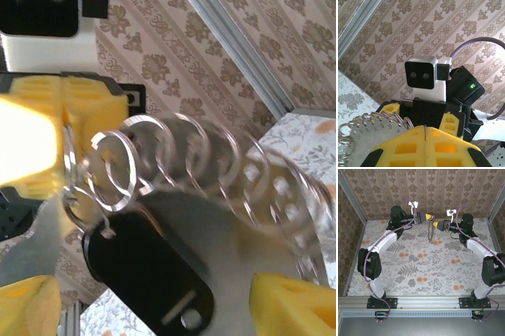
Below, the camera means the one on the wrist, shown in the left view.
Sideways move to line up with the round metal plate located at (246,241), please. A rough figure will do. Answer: right: 3 cm
